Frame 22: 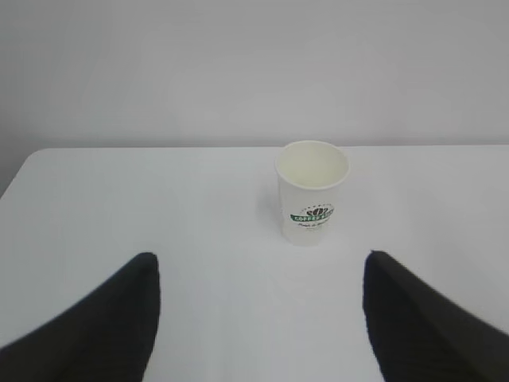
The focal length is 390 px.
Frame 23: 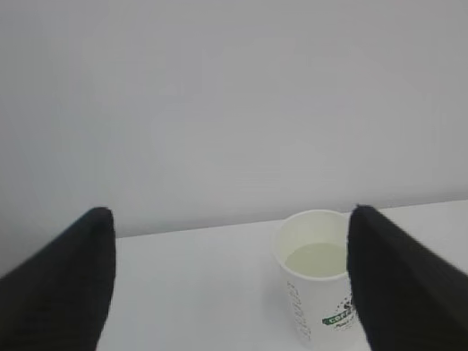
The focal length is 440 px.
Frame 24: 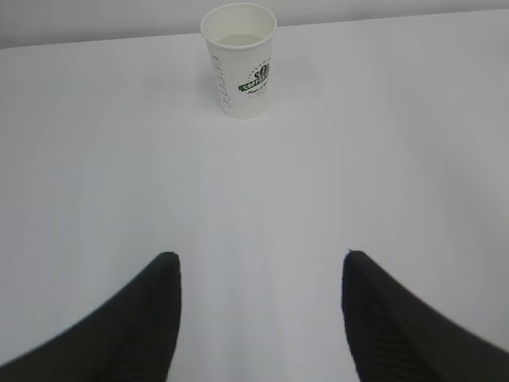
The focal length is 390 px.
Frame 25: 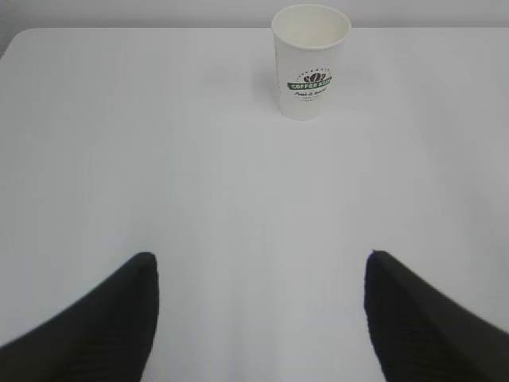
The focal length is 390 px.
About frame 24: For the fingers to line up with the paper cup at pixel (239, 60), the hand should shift 2.1 centimetres left.
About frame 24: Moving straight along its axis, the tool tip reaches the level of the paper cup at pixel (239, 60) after 34.3 centimetres.
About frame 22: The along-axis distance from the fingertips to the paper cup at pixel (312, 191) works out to 29.9 centimetres.
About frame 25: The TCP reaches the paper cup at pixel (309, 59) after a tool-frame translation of 5.6 centimetres right, 4.0 centimetres up and 35.4 centimetres forward.
